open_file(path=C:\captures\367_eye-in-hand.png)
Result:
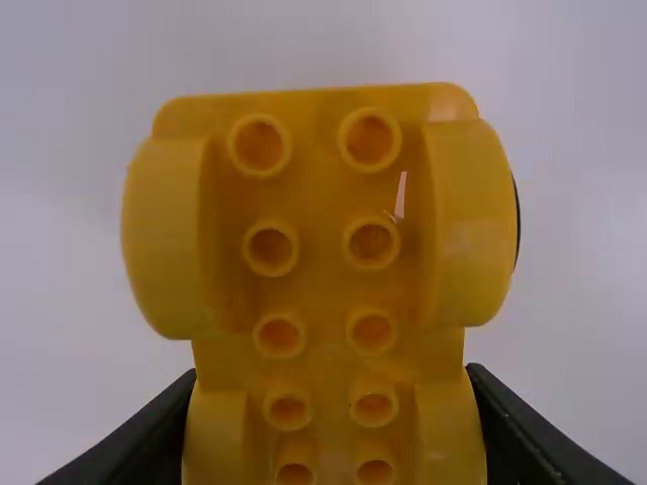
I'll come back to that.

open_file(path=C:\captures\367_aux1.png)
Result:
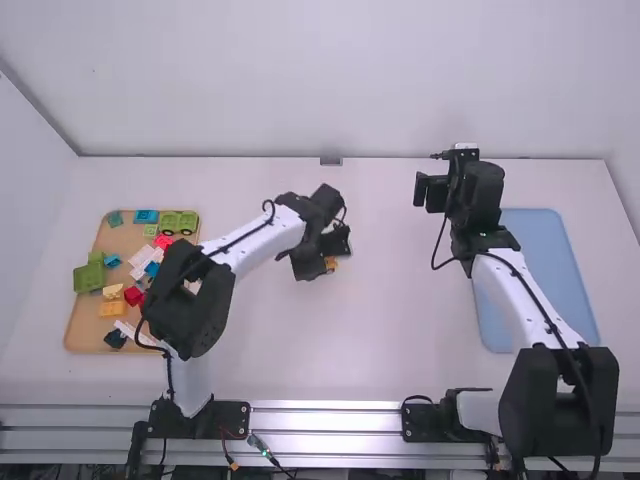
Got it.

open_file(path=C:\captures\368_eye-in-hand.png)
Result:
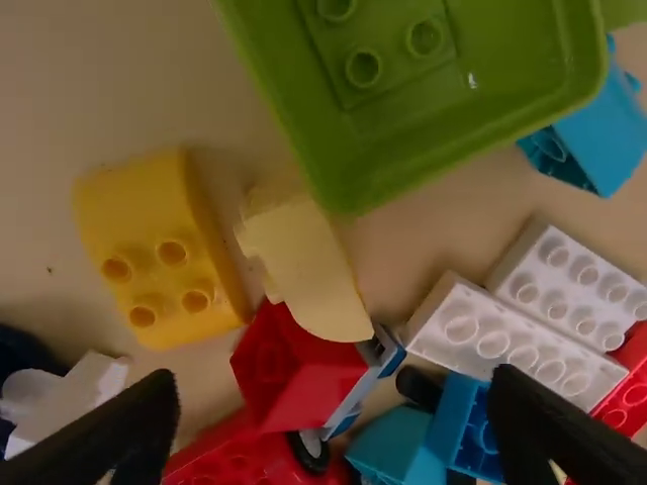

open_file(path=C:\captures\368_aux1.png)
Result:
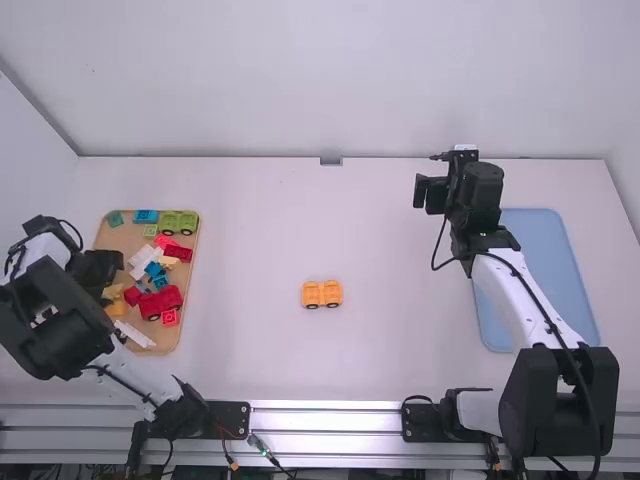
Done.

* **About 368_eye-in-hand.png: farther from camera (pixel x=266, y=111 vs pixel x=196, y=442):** pixel x=196, y=442
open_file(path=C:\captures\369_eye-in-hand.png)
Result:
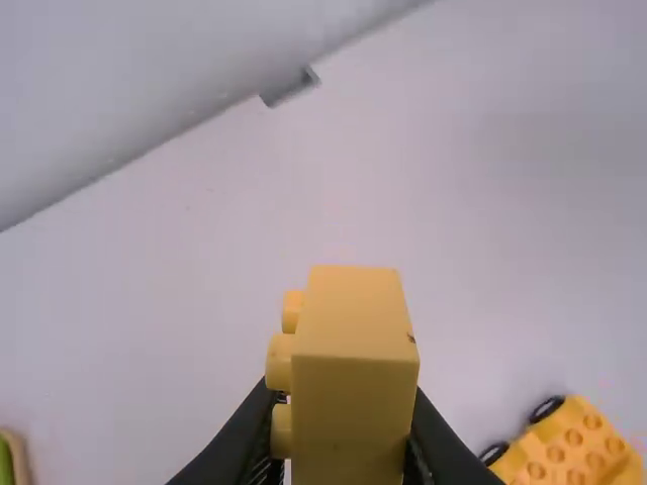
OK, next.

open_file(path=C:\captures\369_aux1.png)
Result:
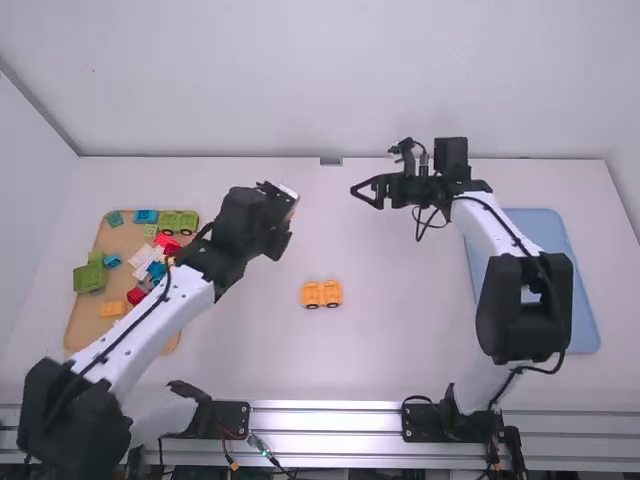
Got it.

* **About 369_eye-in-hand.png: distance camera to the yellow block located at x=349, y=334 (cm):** 7
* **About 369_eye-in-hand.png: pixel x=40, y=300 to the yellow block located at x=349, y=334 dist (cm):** 41
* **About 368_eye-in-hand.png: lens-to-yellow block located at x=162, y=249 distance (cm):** 12
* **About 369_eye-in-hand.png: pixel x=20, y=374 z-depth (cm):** 34
